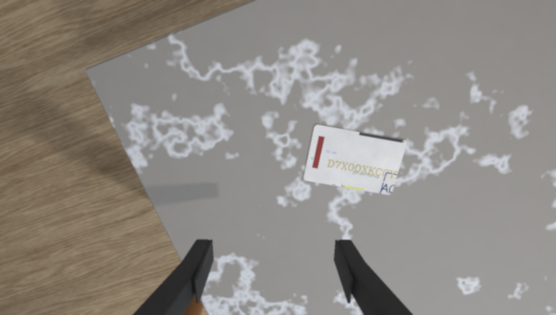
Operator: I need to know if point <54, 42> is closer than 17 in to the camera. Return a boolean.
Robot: False
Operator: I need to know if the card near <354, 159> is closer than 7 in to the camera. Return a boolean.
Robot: False
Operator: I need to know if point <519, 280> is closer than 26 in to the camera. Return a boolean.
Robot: True
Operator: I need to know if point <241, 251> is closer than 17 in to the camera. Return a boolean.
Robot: True
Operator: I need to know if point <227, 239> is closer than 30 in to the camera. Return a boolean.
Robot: True
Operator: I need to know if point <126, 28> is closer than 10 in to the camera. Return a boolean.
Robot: False
